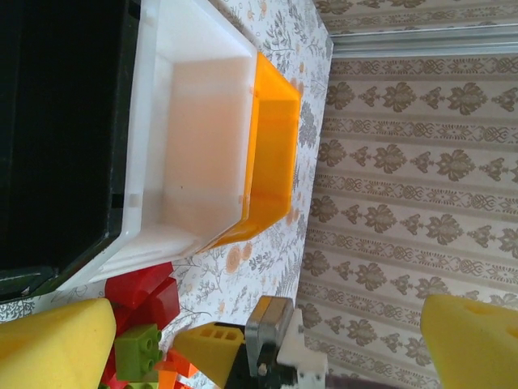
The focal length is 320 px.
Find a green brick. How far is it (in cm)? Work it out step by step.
Location: (137, 352)
Edge pixels: (115, 355), (161, 351)
Apparent size = sqrt((161 - 115)^2 + (355 - 351)^2) = 46 px
Real size: about 3.5 cm
Distance from the camera = focal length * real size / apparent size = 320 * 3.5 / 46 = 24.3 cm
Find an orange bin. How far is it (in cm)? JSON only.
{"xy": [276, 107], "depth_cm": 36.3}
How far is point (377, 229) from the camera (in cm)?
74.3
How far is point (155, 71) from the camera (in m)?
0.261
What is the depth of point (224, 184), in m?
0.267
